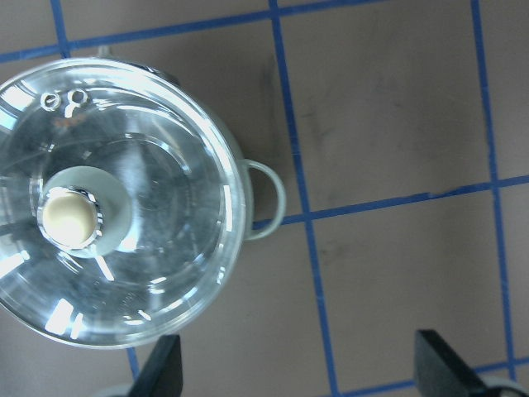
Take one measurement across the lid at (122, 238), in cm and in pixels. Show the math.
True size ≈ 24.2 cm
Edge pixels: (122, 63), (122, 346)
Size in pixels = 346 − 63 = 283 px
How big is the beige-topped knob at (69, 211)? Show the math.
True size ≈ 4.1 cm
Edge pixels: (69, 191), (69, 247)
Size in pixels = 247 − 191 = 56 px
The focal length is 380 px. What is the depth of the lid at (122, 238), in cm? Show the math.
Distance from the camera = focal length × true size / size in pixels = 380 × 24.2 / 283 = 32.5 cm
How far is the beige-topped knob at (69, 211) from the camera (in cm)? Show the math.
Distance from the camera = focal length × true size / size in pixels = 380 × 4.1 / 56 = 27.8 cm
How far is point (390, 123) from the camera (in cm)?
46.6
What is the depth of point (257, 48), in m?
0.446
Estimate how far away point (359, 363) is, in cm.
50.4
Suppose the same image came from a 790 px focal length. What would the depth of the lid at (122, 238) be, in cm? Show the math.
Distance from the camera = focal length × true size / size in pixels = 790 × 24.2 / 283 = 67.6 cm
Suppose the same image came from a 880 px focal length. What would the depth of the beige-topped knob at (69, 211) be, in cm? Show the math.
Distance from the camera = focal length × true size / size in pixels = 880 × 4.1 / 56 = 64.4 cm
